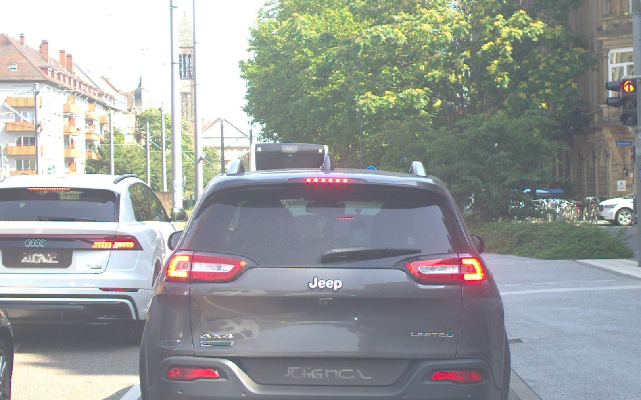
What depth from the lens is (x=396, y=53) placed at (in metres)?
65.4

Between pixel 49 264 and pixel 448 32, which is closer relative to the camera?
pixel 49 264

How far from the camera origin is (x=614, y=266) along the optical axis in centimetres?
2393

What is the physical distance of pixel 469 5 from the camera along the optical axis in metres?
65.1

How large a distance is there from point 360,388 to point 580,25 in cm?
6378

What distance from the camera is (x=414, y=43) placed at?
6212 cm

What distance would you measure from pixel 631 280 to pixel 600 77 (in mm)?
49817

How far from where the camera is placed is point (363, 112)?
219 ft

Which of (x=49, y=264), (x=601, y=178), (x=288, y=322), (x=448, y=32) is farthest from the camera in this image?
(x=448, y=32)

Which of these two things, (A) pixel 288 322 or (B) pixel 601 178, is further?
(B) pixel 601 178

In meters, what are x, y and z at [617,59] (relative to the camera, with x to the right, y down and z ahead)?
(13.18, -6.18, 61.32)

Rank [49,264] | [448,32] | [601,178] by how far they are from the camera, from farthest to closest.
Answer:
[448,32] → [601,178] → [49,264]

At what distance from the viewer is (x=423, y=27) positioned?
6250cm

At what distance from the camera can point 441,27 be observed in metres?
61.4

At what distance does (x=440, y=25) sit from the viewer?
61.6 metres

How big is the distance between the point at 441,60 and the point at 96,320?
50.7m

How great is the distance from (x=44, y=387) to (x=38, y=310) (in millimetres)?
1954

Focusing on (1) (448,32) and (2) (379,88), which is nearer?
(2) (379,88)

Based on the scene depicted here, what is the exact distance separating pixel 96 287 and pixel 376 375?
658cm

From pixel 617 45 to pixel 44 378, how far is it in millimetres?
52972

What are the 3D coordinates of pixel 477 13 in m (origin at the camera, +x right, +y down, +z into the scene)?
(7.44, -8.80, 65.59)

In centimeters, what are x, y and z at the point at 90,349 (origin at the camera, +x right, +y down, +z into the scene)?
(-217, 141, 1307)

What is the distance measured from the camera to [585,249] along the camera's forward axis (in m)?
26.7
